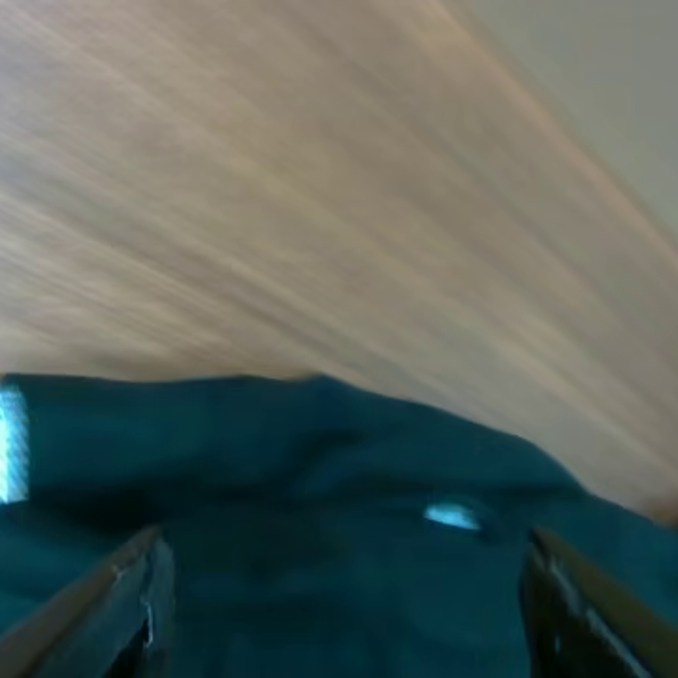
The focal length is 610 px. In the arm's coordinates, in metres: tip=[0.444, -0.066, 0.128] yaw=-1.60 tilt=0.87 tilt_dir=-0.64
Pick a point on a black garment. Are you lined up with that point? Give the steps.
Black garment: at (290, 477)
Spot straight below the gripper: (124, 511)
Gap right in the picture: about 0.061 m
Gap up in the picture: about 0.012 m
Picture right, in the arm's axes = (cos(yaw), sin(yaw)) = (cos(-1.60), sin(-1.60)) = (-0.029, -1.000)
Picture up, in the arm's axes = (-sin(yaw), cos(yaw)) = (1.000, -0.029)
Move = gap right * picture right + gap up * picture up = 0.061 * (-0.029, -1.000) + 0.012 * (1.000, -0.029) = (0.010, -0.061) m
Goal = tip + move = (0.444, -0.066) + (0.010, -0.061) = (0.454, -0.127) m
Distance to move = sqrt(0.010^2 + (-0.061)^2) = 0.062 m
Lined up (within 0.02 m)? 0.062 >= 0.02, so no
